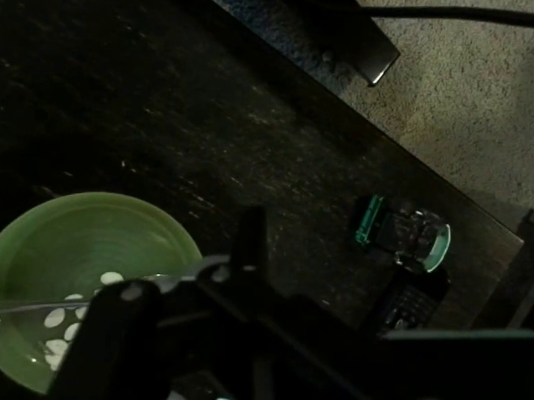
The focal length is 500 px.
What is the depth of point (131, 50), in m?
0.424
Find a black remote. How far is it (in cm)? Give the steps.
Pixel: (414, 292)
Opposite edges: (385, 288), (430, 317)
Apparent size = sqrt((430 - 385)^2 + (317 - 288)^2) = 54 px
Actual size: about 5.6 cm
Distance from the camera = focal length * actual size / apparent size = 500 * 5.6 / 54 = 51.9 cm
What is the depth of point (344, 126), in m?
0.488
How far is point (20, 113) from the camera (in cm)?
40.6
